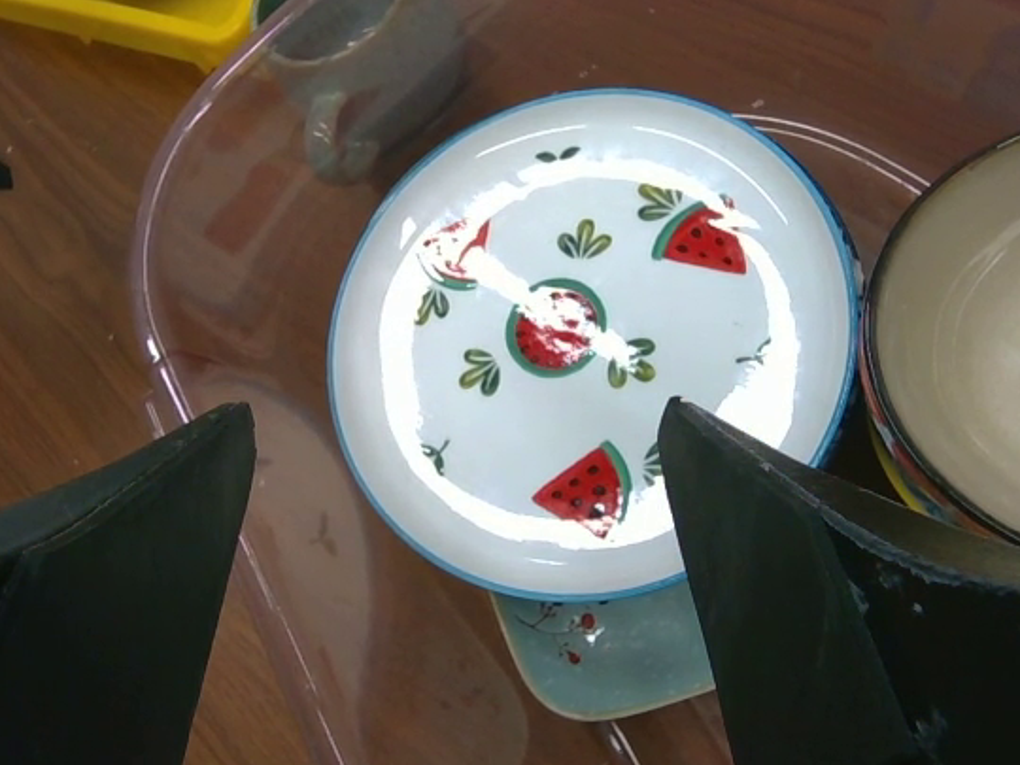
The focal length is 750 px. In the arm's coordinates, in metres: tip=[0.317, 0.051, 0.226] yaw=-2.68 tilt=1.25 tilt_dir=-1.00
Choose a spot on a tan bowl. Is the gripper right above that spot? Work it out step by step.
Tan bowl: pixel (956, 344)
Going straight down, the gripper lands at: (572, 500)
Error right in the picture ≈ 0.127 m
Error up in the picture ≈ 0.040 m
Picture right, in the arm's axes = (cos(yaw), sin(yaw)) = (cos(-2.68), sin(-2.68)) = (-0.895, -0.445)
Picture up, in the arm's axes = (-sin(yaw), cos(yaw)) = (0.445, -0.895)
Move = error right × picture right + error up × picture up = 0.127 × (-0.895, -0.445) + 0.040 × (0.445, -0.895) = (-0.096, -0.092) m
Goal = tip + move = (0.317, 0.051) + (-0.096, -0.092) = (0.221, -0.041) m
Length of the move = √((-0.096)² + (-0.092)²) = 0.133 m
Lined up (within 0.02 m)? 0.133 ≥ 0.02, so no
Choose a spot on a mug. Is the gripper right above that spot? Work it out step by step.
Mug: pixel (367, 61)
Going straight down, the gripper lands at: (572, 500)
Error right in the picture ≈ -0.067 m
Error up in the picture ≈ 0.174 m
Picture right, in the arm's axes = (cos(yaw), sin(yaw)) = (cos(-2.68), sin(-2.68)) = (-0.895, -0.445)
Picture up, in the arm's axes = (-sin(yaw), cos(yaw)) = (0.445, -0.895)
Move = error right × picture right + error up × picture up = -0.067 × (-0.895, -0.445) + 0.174 × (0.445, -0.895) = (0.137, -0.126) m
Goal = tip + move = (0.317, 0.051) + (0.137, -0.126) = (0.454, -0.075) m
Length of the move = √(0.137² + (-0.126)²) = 0.186 m
Lined up (within 0.02 m)? 0.186 ≥ 0.02, so no
